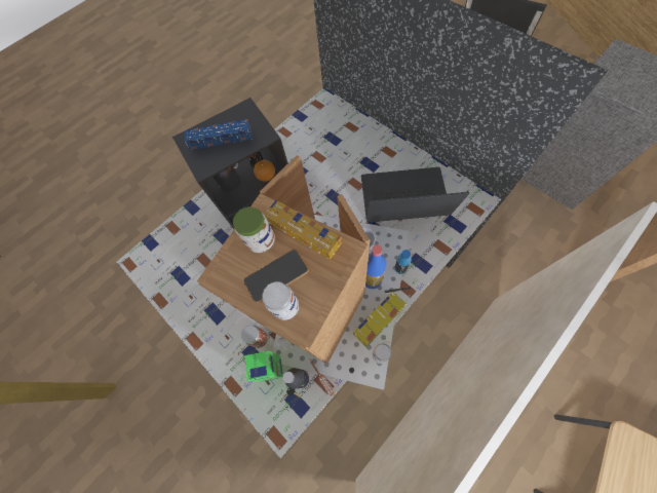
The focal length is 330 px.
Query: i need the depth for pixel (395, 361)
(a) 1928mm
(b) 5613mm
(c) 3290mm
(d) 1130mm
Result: (a) 1928mm
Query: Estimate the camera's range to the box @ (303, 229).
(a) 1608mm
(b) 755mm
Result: (b) 755mm
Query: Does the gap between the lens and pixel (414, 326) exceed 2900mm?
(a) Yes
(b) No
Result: (b) No
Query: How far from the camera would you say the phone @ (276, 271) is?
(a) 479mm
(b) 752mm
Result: (b) 752mm
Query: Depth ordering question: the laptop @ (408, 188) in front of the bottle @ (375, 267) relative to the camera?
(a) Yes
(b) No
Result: (b) No
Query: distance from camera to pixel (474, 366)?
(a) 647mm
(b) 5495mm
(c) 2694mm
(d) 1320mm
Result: (d) 1320mm
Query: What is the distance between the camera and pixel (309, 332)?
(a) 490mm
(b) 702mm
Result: (b) 702mm
